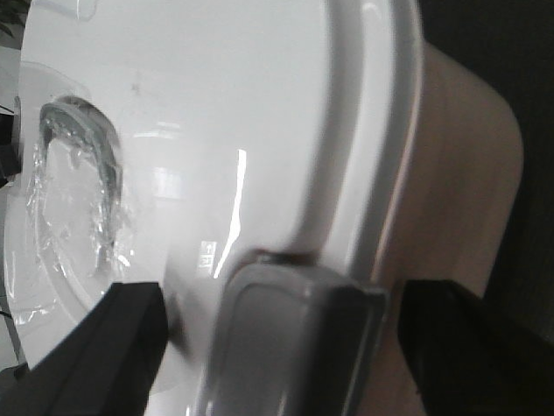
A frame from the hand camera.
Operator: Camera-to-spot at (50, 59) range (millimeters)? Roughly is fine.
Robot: 238 millimetres.
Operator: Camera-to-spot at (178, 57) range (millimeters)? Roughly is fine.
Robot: 131 millimetres.
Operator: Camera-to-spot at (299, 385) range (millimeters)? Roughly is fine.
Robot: 86 millimetres.
